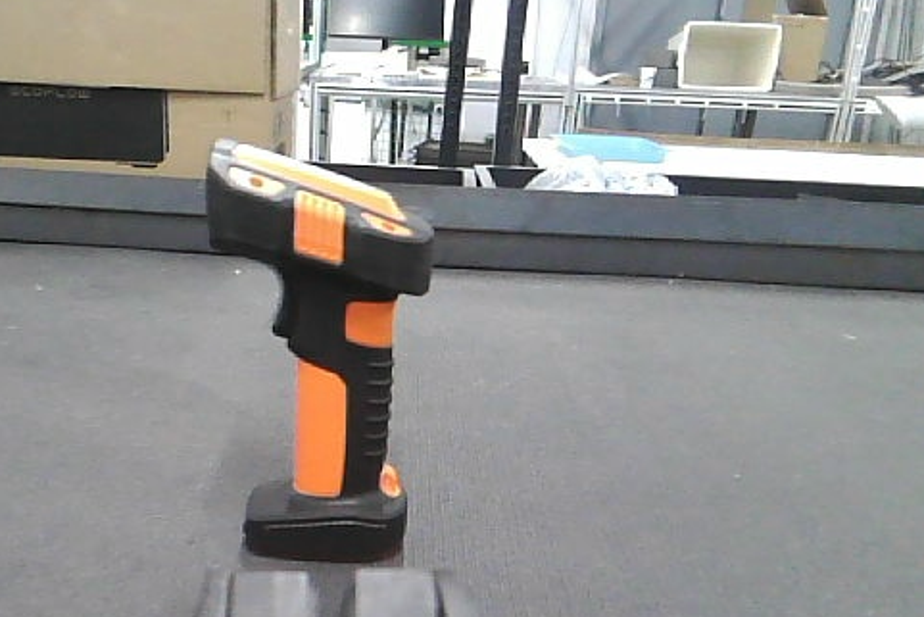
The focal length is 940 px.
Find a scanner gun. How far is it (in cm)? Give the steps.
Location: (331, 354)
Edges: (319, 168), (319, 560)
Size in the image = 560 - 168 = 392 px
Actual size ≈ 18.2 cm
Depth = focal length * actual size / size in the image = 940 * 18.2 / 392 = 43.6 cm
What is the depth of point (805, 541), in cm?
48.2
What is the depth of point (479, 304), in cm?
87.2
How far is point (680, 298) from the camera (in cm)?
90.5
